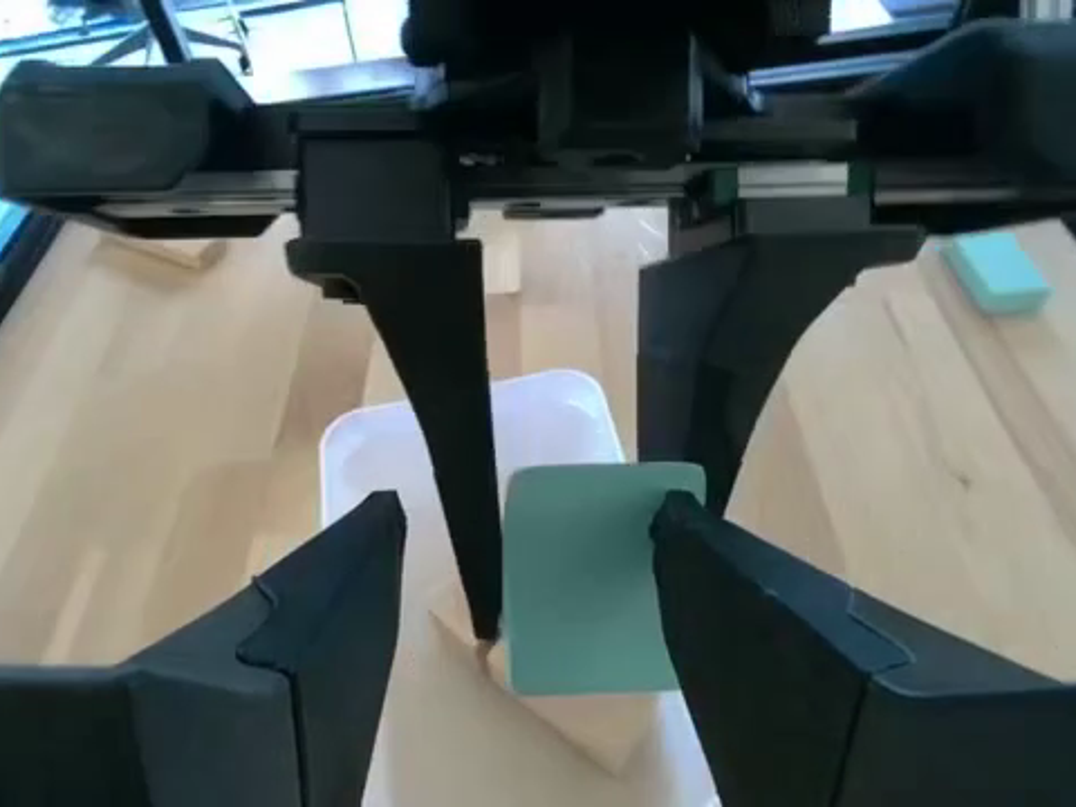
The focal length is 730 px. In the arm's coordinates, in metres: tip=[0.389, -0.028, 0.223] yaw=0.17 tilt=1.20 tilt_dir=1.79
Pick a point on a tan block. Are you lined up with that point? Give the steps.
Tan block: pixel (601, 725)
Going straight down, the gripper lands at: (530, 601)
Gap right in the image: about 0.022 m
Gap up in the image: about 0.057 m (measured in the arm's xy plane; from this camera angle, the point appears below the landing spot)
Image right, in the arm's axes = (cos(yaw), sin(yaw)) = (cos(0.17), sin(0.17)) = (0.986, 0.169)
Image up, in the arm's axes = (-sin(yaw), cos(yaw)) = (-0.169, 0.986)
Move = gap right * image right + gap up * image up = 0.022 * (0.986, 0.169) + 0.057 * (-0.169, 0.986) = (0.012, 0.060) m
Target = tip + move = (0.389, -0.028) + (0.012, 0.060) = (0.401, 0.032) m
Length of the move = sqrt(0.012^2 + 0.060^2) = 0.061 m
Lined up (within 0.02 m)? 0.061 >= 0.02, so no
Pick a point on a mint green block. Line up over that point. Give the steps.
Mint green block: pixel (581, 604)
Going straight down, the gripper lands at: (530, 601)
Gap right in the image: about 0.009 m
Gap up in the image: about 0.000 m
Image right, in the arm's axes = (cos(yaw), sin(yaw)) = (cos(0.17), sin(0.17)) = (0.986, 0.169)
Image up, in the arm's axes = (-sin(yaw), cos(yaw)) = (-0.169, 0.986)
Move = gap right * image right + gap up * image up = 0.009 * (0.986, 0.169) + 0.000 * (-0.169, 0.986) = (0.009, 0.002) m
Target = tip + move = (0.389, -0.028) + (0.009, 0.002) = (0.398, -0.026) m
Length of the move = sqrt(0.009^2 + 0.002^2) = 0.009 m
Lined up already (within 0.02 m)? 0.009 < 0.02, so yes
